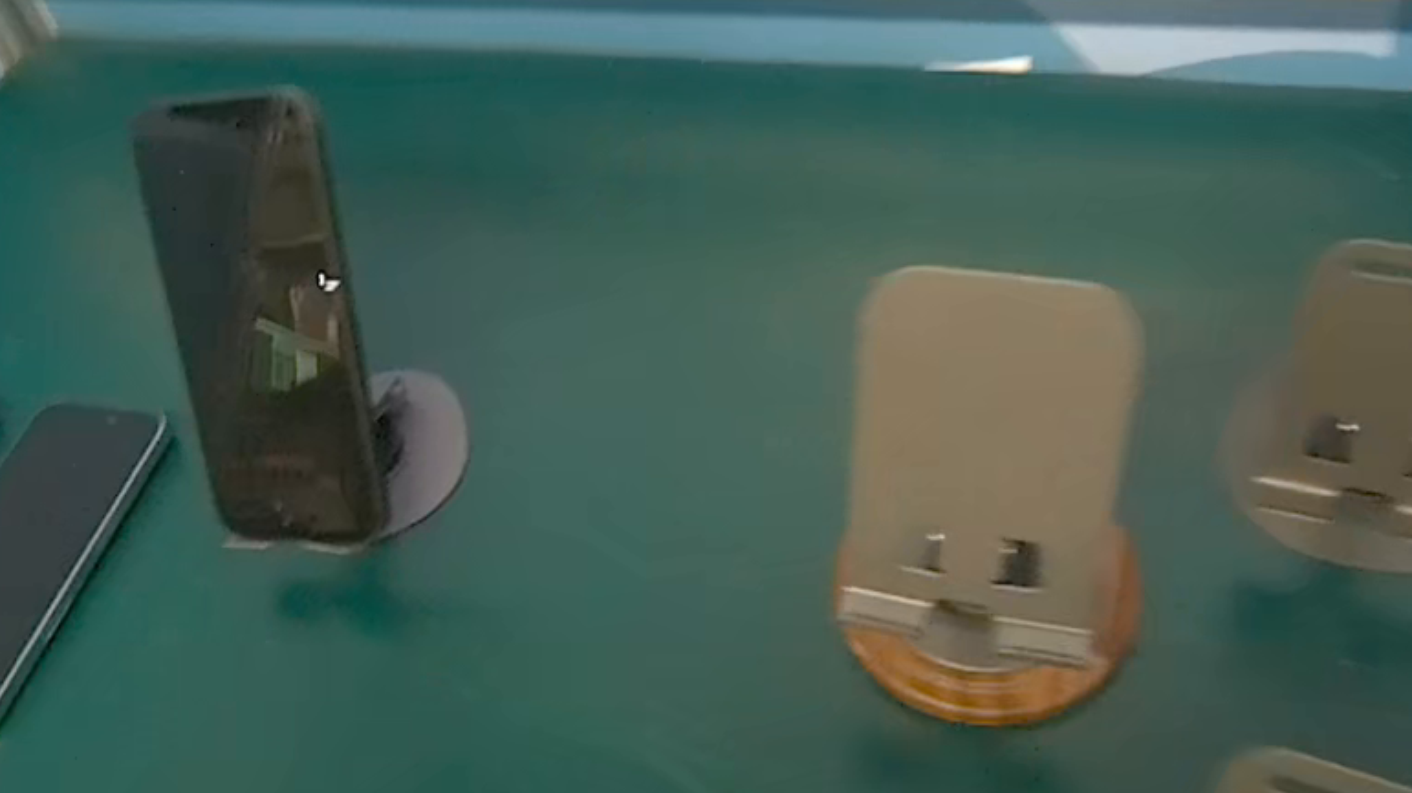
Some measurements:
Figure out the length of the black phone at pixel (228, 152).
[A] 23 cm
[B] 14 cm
[B]
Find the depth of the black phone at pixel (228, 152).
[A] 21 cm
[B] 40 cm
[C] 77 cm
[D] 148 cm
[B]
